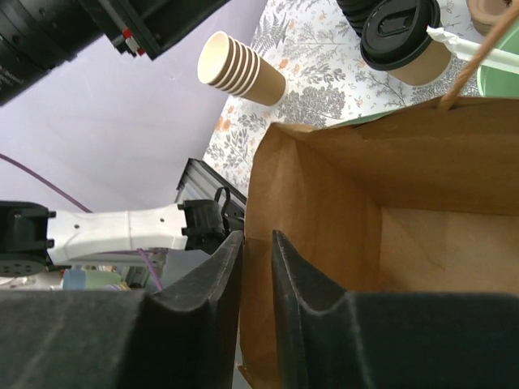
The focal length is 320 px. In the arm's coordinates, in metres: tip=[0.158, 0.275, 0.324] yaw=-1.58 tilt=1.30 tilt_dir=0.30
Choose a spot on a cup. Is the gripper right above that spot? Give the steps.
Cup: pixel (397, 46)
Where the gripper would land: (456, 268)
Offset right in the image ≈ 0.005 m (measured in the arm's xy plane; from this camera angle, the point appears left of the landing spot)
Offset up in the image ≈ 0.227 m
Image right, in the arm's axes = (cos(yaw), sin(yaw)) = (cos(-1.58), sin(-1.58)) = (-0.009, -1.000)
Image up, in the arm's axes = (-sin(yaw), cos(yaw)) = (1.000, -0.009)
Move = offset right · image right + offset up · image up = 0.005 · (-0.009, -1.000) + 0.227 · (1.000, -0.009) = (0.227, -0.007) m
Goal = tip + move = (0.158, 0.275) + (0.227, -0.007) = (0.385, 0.268) m
Distance to move = √(0.227² + (-0.007)²) = 0.227 m
Lined up (within 0.02 m)? 0.227 ≥ 0.02, so no
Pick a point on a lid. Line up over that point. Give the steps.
Lid: pixel (395, 28)
Where the gripper would land: (456, 268)
Offset right in the image ≈ 0.005 m (measured in the arm's xy plane; from this camera angle, the point appears left of the landing spot)
Offset up in the image ≈ 0.251 m
Image right, in the arm's axes = (cos(yaw), sin(yaw)) = (cos(-1.58), sin(-1.58)) = (-0.009, -1.000)
Image up, in the arm's axes = (-sin(yaw), cos(yaw)) = (1.000, -0.009)
Move = offset right · image right + offset up · image up = 0.005 · (-0.009, -1.000) + 0.251 · (1.000, -0.009) = (0.251, -0.007) m
Goal = tip + move = (0.158, 0.275) + (0.251, -0.007) = (0.409, 0.268) m
Distance to move = √(0.251² + (-0.007)²) = 0.251 m
Already lined up (within 0.02 m)? 0.251 ≥ 0.02, so no
